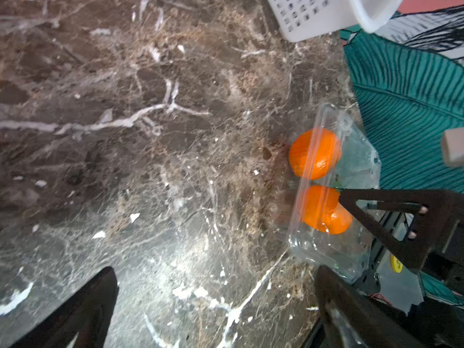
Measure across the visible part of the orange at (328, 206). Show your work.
Physical size ≈ 4.7 cm
Edges: (324, 231), (332, 188)
Size in the image = √((332 − 324)² + (231 − 188)²) = 44 px
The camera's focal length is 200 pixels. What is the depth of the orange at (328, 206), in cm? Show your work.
Depth = focal length × physical size ÷ size in the image = 200 × 4.7 ÷ 44 = 21.4 cm
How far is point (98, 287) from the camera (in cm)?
8.1
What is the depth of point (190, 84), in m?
0.215
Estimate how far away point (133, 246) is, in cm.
17.4
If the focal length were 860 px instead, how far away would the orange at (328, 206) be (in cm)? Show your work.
Depth = focal length × physical size ÷ size in the image = 860 × 4.7 ÷ 44 = 91.9 cm
